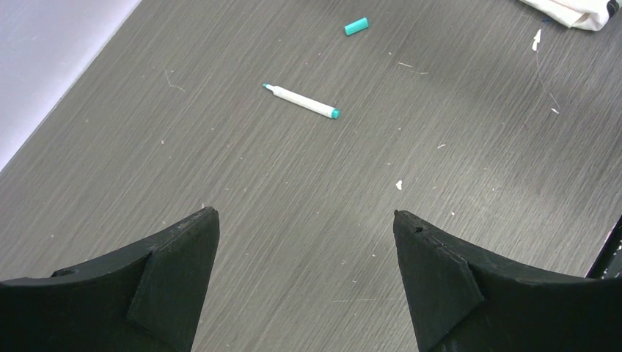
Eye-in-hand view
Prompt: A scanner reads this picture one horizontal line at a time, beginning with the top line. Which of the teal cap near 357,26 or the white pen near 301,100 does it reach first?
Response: the teal cap

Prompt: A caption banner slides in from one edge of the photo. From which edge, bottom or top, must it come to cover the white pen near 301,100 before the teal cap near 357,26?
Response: bottom

